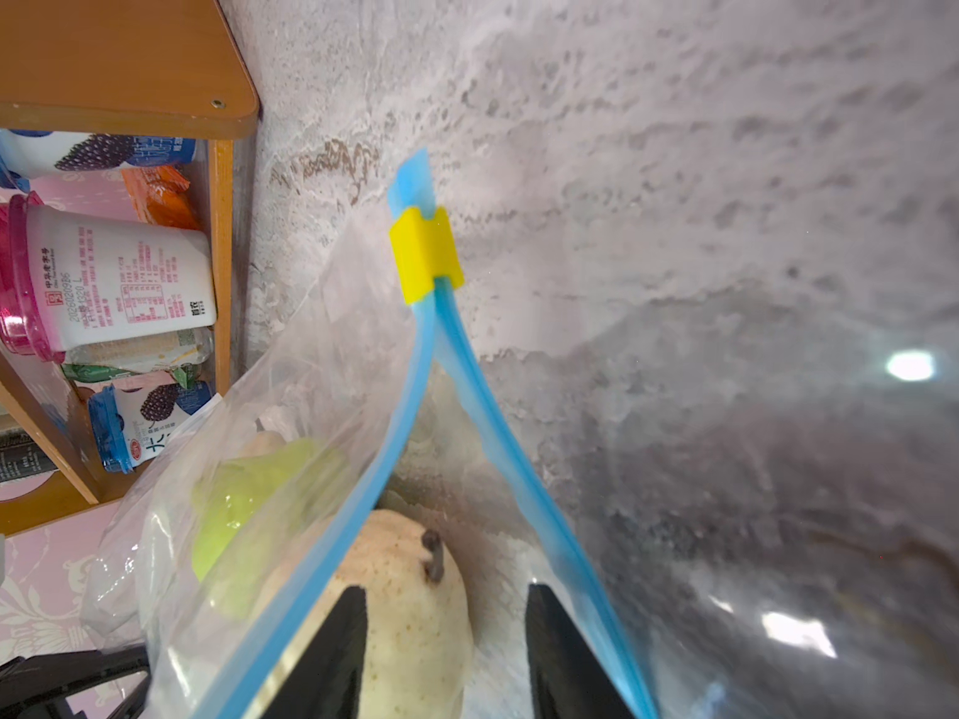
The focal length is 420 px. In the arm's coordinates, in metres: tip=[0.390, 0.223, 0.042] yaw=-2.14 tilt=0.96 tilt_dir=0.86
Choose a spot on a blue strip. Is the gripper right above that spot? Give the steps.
Blue strip: pixel (598, 624)
Going straight down, the gripper lands at: (538, 553)
Error right in the image ≈ 0.020 m
Error up in the image ≈ -0.002 m
Image right, in the arm's axes = (cos(yaw), sin(yaw)) = (cos(-2.14), sin(-2.14)) = (-0.539, -0.842)
Image up, in the arm's axes = (-sin(yaw), cos(yaw)) = (0.842, -0.539)
Move = error right · image right + error up · image up = 0.020 · (-0.539, -0.842) + (-0.002) · (0.842, -0.539) = (-0.012, -0.016) m
New position = tip + move = (0.390, 0.223) + (-0.012, -0.016) = (0.378, 0.207) m
Distance to move = √((-0.012)² + (-0.016)²) = 0.02000 m
Lined up (within 0.02 m)? 0.02000 ≥ 0.02, so no
